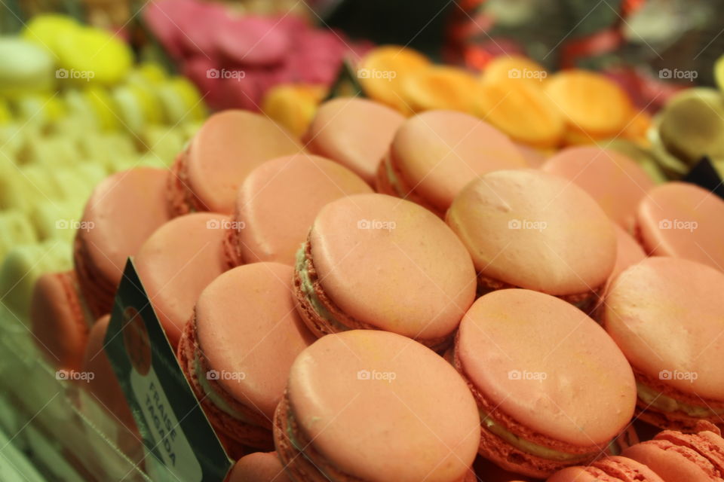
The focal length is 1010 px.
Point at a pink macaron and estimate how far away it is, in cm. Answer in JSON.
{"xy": [243, 349], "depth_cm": 23.3}
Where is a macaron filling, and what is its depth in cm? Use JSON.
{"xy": [215, 394], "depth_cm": 23.6}
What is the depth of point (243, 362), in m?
0.232
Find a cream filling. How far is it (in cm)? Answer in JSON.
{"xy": [526, 443], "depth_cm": 22.7}
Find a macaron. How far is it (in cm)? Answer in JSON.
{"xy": [541, 381], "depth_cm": 22.6}
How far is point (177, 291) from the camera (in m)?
0.259
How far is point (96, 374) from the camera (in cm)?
27.7
